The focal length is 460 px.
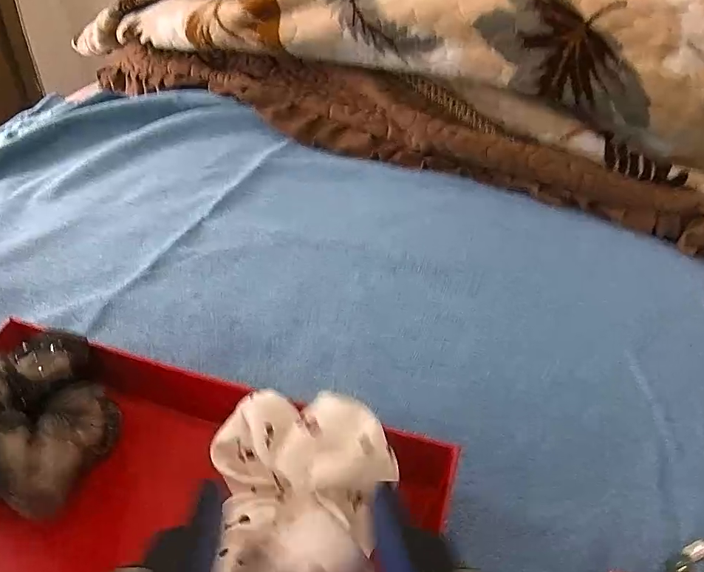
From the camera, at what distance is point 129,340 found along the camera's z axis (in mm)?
233

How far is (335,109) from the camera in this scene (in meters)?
0.416

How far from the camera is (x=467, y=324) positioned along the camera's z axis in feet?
0.834

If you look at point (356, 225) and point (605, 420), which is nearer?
point (605, 420)

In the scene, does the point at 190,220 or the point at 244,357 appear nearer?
the point at 244,357

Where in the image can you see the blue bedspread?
[378, 278]

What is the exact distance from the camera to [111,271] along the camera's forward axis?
0.918 ft

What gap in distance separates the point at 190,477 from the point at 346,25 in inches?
13.70

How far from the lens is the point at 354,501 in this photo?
0.382ft

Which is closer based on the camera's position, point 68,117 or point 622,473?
point 622,473

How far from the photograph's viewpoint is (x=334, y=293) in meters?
0.268

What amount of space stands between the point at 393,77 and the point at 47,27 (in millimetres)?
931

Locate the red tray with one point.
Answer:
[441, 477]

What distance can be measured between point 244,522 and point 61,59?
3.813 feet

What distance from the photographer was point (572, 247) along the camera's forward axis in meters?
0.321

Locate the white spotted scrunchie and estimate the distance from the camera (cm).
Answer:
[297,514], 11.2 cm

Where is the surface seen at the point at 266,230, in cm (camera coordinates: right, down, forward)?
(-5.9, -3.9, 31.3)

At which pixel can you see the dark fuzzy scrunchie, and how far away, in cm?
(38,448), 13.9 cm

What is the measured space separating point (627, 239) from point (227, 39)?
1.302 feet

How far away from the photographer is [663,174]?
32.1 centimetres

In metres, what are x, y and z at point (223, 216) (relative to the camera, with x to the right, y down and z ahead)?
(-0.094, -0.054, 0.329)
